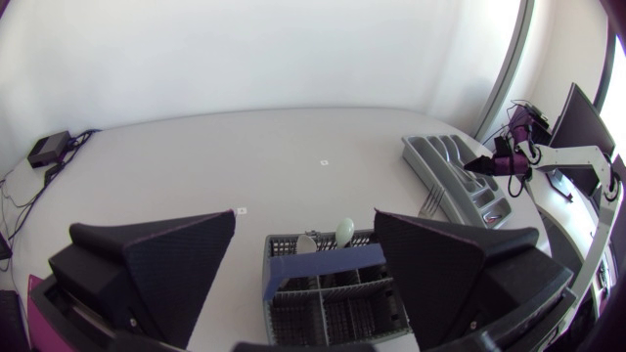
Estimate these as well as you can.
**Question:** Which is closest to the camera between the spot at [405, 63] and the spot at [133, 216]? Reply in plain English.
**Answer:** That would be the spot at [133, 216].

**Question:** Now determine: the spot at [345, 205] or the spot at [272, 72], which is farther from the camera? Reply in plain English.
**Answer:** That would be the spot at [272, 72].

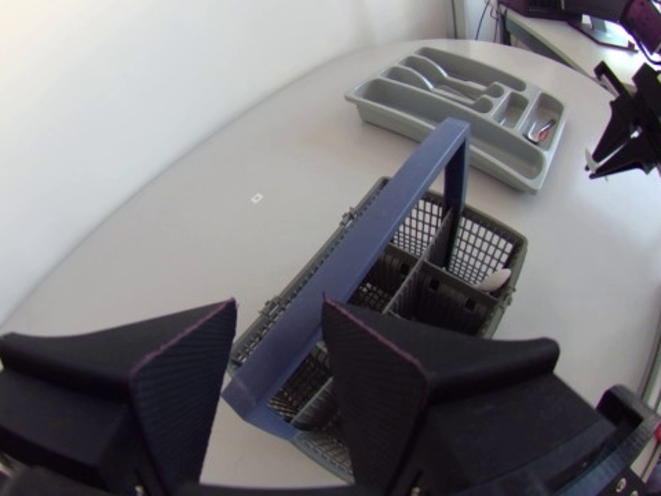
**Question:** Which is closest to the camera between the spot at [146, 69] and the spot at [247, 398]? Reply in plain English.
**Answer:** That would be the spot at [247, 398].

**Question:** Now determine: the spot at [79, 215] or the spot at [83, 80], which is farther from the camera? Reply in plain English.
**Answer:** That would be the spot at [79, 215].

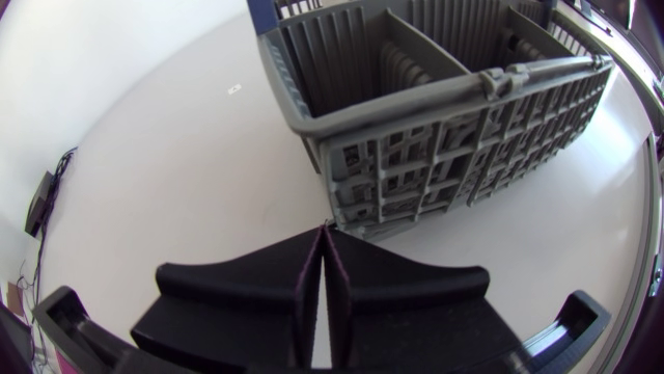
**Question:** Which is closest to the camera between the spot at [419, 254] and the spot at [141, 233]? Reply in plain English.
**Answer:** That would be the spot at [419, 254].

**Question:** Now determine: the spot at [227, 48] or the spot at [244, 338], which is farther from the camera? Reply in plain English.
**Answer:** That would be the spot at [227, 48].

